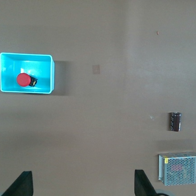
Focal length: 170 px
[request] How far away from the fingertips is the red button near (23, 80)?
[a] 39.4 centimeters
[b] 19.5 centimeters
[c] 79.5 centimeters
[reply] a
